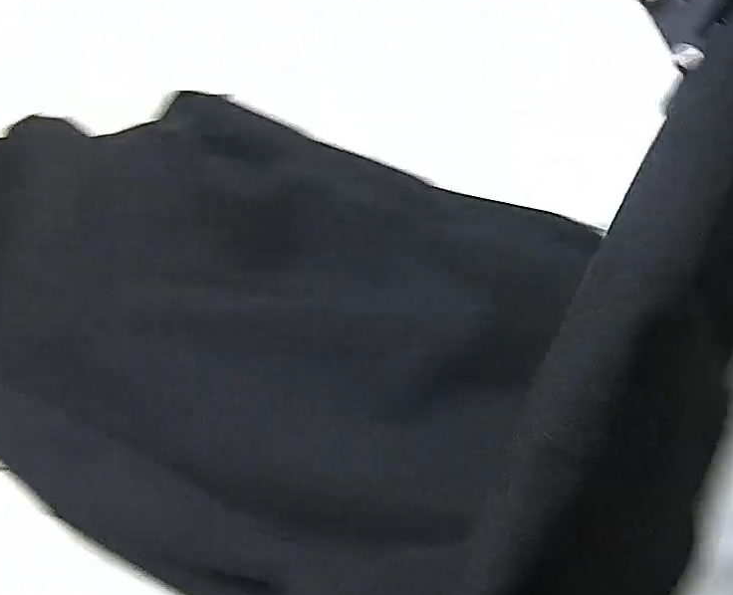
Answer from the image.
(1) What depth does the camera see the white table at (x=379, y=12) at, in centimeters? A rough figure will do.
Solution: 53
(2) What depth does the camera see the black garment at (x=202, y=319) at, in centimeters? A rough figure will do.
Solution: 39
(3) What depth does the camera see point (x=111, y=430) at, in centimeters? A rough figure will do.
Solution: 38
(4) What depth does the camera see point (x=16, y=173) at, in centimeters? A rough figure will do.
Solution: 55
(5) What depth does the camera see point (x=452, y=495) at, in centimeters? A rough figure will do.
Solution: 29
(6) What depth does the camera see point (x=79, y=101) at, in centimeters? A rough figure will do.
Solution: 64
